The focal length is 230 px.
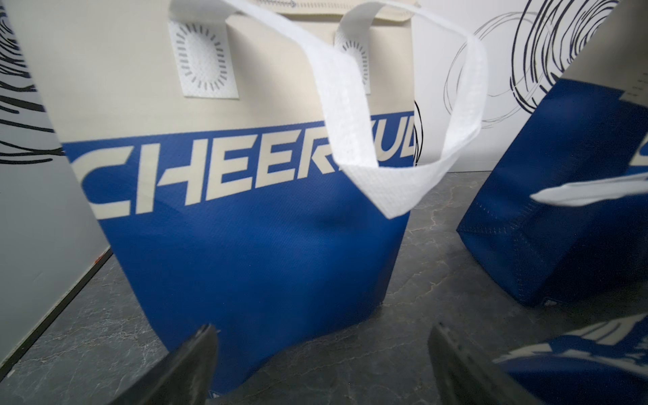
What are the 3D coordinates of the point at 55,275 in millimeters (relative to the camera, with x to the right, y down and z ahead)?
(-347, 85, 294)

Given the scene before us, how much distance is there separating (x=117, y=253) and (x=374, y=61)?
6.66 inches

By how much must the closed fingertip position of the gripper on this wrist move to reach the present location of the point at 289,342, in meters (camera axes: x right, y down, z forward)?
(-0.024, 0.045, 0.074)

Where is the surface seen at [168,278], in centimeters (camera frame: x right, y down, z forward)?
(-7.6, 3.4, 11.2)

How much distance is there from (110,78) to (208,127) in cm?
3.5

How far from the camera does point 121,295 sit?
25.3cm

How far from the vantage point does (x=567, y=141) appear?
7.47 inches

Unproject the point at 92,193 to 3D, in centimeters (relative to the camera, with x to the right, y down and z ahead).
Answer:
(-9.2, -0.4, 9.1)

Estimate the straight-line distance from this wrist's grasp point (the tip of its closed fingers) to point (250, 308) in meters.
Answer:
0.060

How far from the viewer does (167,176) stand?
0.099 m

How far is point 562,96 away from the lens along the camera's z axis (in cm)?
18.9

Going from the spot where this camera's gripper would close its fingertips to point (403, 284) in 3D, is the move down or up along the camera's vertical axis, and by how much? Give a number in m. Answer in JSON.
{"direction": "down", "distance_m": 0.038}

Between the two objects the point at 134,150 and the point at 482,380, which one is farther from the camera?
the point at 134,150

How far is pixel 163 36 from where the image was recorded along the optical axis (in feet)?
0.295

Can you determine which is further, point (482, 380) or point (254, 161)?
point (254, 161)

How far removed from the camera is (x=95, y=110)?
0.277 ft

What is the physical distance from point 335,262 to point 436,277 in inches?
7.13

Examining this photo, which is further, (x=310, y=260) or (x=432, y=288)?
(x=432, y=288)

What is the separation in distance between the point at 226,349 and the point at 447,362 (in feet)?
0.412

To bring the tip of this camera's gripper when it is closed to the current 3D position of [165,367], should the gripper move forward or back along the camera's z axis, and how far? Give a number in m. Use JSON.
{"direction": "back", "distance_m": 0.026}

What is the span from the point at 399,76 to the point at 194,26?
122 mm

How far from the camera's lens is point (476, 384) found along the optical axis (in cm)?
6.7

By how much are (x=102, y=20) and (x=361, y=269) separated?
182mm

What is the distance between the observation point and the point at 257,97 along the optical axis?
11.8cm

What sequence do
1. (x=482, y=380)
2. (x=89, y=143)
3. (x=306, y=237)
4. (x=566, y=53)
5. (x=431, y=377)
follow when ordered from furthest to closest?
(x=566, y=53)
(x=431, y=377)
(x=306, y=237)
(x=89, y=143)
(x=482, y=380)

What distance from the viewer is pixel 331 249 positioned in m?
0.152

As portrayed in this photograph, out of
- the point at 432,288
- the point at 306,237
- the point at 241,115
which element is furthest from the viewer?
the point at 432,288
